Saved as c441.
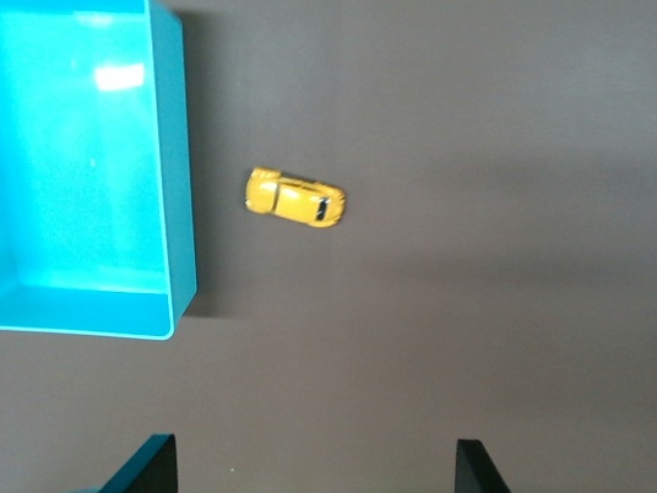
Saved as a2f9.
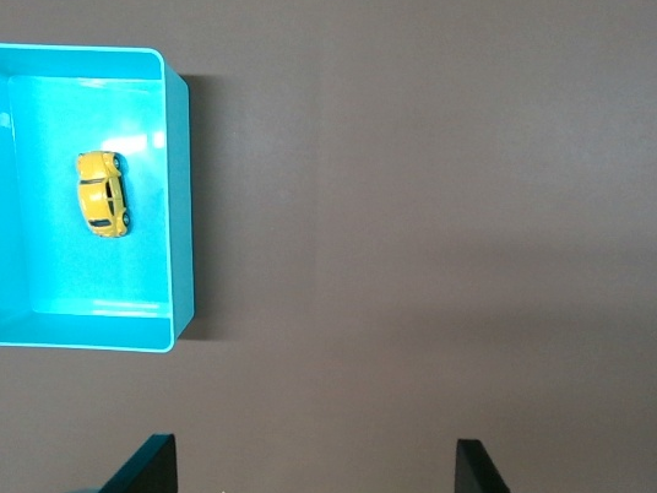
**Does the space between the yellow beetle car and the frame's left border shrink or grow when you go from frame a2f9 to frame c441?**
grow

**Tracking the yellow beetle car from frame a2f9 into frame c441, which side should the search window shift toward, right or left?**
right

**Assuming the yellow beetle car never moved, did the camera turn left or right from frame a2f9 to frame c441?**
left

